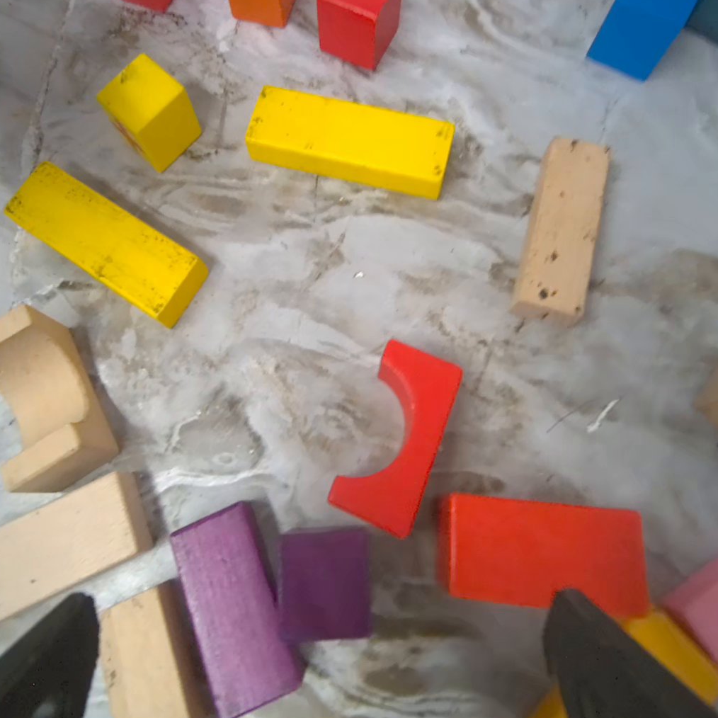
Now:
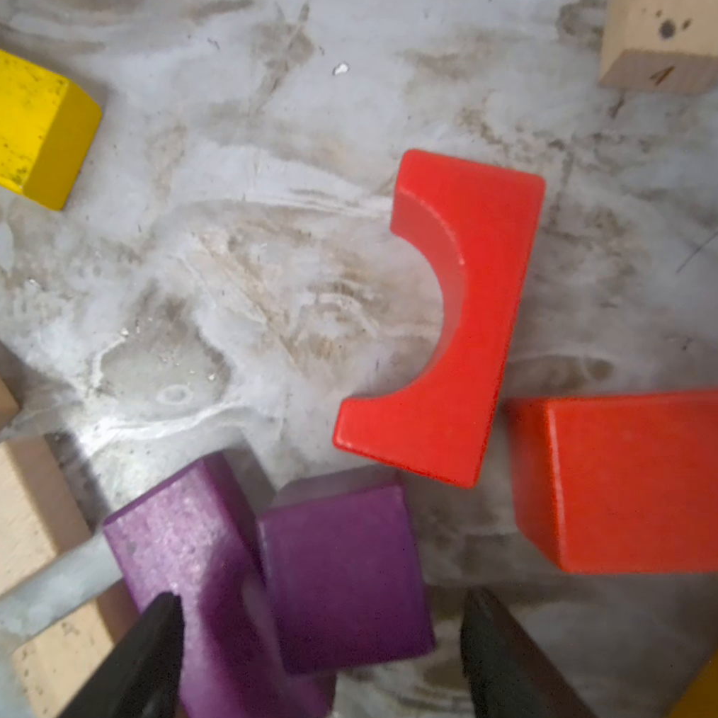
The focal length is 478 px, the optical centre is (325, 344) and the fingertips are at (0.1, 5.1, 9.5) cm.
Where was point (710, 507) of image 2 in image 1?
[535, 569]
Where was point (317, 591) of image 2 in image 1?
[307, 590]
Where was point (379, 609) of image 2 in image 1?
[342, 606]
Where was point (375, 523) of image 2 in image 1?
[348, 553]
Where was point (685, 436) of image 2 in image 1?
[526, 526]
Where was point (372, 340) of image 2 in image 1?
[357, 444]
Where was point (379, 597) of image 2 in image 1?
[343, 598]
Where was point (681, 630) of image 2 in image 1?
[533, 666]
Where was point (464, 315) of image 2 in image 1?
[410, 438]
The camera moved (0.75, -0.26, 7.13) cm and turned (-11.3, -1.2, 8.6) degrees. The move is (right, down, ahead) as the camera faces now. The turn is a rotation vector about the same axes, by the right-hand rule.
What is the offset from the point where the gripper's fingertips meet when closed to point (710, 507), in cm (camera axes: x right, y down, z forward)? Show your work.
In image 1: (535, 569)
Lens distortion: small
Corrected for the turn = (535, 569) rotated by (11.3, 1.2, -8.6) degrees = (556, 432)
Shift in x = 556 - 710 = -154 px
Pixels from centre = 556 - 325 = 231 px
Depth = (focal length · move right - pixels from centre · move ahead) / shift = (478 · 0.75 - 231 · 7.13) / (-154) = (358.5 - 1647.03) / (-154) = -1288.53 / (-154) = 8.4 cm
Right of the camera ≈ 6.8 cm
Down from the camera ≈ 2.7 cm
Offset = (right, down, depth) - fingertips = (6.8, 2.7, 8.4) - (0.1, 5.1, 9.5) = (6.7, -2.4, -1.1) cm
Between the fingers? no
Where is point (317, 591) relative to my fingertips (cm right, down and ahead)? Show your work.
In image 1: (307, 590)
Lens distortion: small, but non-square pixels can throw off triangulation
Depth ≈ 9.0 cm
Right of the camera ≈ -0.1 cm
Down from the camera ≈ 4.3 cm
Offset = (right, down, depth) - fingertips = (-0.1, 4.3, 9.0) - (0.1, 5.1, 9.5) = (-0.2, -0.8, -0.5) cm
Between the fingers? yes
